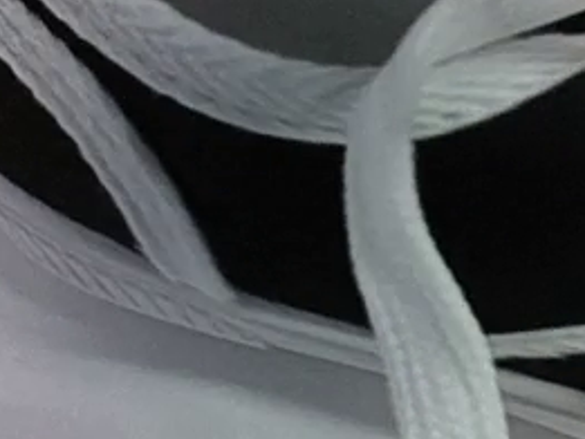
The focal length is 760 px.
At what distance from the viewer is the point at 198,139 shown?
0.08 metres

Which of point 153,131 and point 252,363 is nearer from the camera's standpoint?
point 153,131

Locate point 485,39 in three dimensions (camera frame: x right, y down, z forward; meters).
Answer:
(0.019, -0.018, 0.074)

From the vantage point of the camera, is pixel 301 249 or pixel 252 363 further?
pixel 252 363

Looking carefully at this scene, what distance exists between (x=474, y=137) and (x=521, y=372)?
1.29 inches

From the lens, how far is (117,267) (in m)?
0.10

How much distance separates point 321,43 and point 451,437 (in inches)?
3.54

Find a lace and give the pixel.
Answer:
[426,406]

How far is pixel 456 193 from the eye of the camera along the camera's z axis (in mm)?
81

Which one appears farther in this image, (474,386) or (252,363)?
(252,363)

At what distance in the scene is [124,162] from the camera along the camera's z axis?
0.266 ft

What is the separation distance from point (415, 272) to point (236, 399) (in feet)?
0.24

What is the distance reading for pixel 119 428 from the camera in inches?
5.28

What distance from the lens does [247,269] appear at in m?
0.09

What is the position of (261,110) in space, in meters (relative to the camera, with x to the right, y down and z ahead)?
(-0.003, -0.010, 0.074)

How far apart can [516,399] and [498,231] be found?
2.8 cm

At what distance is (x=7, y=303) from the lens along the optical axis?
0.14 m

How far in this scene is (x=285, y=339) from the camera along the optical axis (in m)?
0.10
